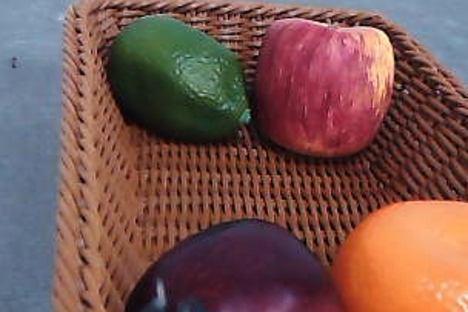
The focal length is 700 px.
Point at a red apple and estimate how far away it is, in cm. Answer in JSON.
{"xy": [322, 74], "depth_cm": 33.4}
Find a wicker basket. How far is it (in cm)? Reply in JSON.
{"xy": [137, 192], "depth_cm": 33.1}
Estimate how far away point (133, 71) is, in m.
0.36
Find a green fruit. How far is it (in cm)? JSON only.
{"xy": [176, 79], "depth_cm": 34.6}
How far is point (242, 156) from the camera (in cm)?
37.1
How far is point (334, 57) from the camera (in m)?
0.33
